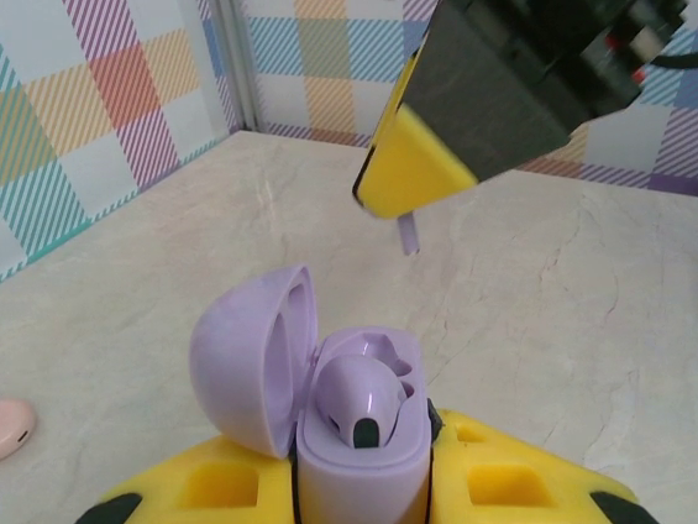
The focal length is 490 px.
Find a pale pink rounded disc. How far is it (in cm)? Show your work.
Location: (0, 430)
Endpoints: (4, 399), (4, 457)
Size in the image = 457 − 399 = 58 px
Actual size ≈ 4.5 cm
Distance from the camera = focal length × actual size ÷ size in the image = 490 × 4.5 ÷ 58 = 38.0 cm
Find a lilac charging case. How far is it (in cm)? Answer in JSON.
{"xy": [357, 480], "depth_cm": 6.2}
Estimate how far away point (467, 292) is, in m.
0.46
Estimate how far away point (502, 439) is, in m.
0.07
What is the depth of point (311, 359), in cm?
8.9
